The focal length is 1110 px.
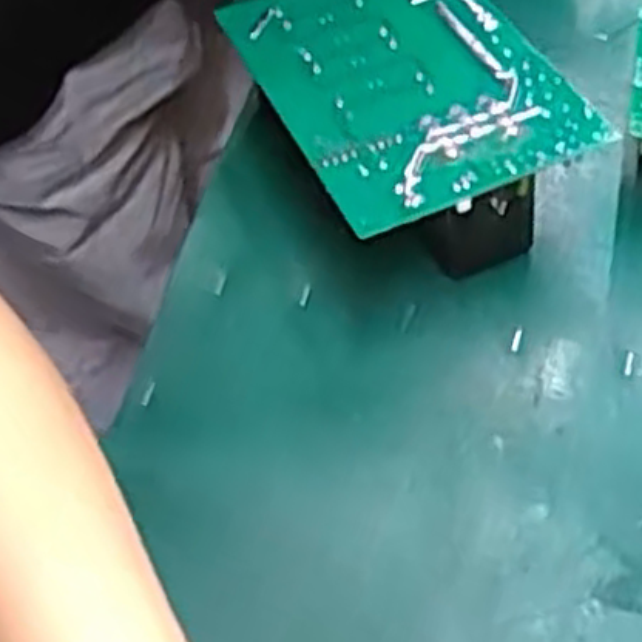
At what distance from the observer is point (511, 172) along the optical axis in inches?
16.78

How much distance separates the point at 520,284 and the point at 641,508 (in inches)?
4.44

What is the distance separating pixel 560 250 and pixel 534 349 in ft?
0.190

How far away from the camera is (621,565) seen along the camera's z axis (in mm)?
395

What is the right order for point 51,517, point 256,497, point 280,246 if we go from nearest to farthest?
point 51,517
point 256,497
point 280,246

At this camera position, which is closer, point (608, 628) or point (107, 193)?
point (608, 628)

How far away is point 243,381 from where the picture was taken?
45.6cm

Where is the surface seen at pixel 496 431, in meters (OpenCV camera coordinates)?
(0.068, 0.042, 0.427)

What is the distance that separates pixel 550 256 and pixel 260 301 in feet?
0.419

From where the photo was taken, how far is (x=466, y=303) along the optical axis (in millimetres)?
468

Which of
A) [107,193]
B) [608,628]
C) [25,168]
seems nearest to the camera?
[608,628]

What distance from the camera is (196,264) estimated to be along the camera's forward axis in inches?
19.20

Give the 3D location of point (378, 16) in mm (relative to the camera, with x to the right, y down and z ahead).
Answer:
(26, -139, 498)

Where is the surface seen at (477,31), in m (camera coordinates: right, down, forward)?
(0.070, -0.129, 0.484)

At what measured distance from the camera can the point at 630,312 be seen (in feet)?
1.514

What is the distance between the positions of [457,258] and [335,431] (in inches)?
3.85

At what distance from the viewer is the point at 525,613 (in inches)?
15.34

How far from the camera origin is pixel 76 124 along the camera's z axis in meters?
0.672

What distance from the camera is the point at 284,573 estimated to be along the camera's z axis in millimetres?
414

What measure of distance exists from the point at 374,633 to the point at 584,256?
188 millimetres

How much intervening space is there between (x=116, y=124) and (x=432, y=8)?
278 millimetres

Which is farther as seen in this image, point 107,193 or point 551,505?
point 107,193
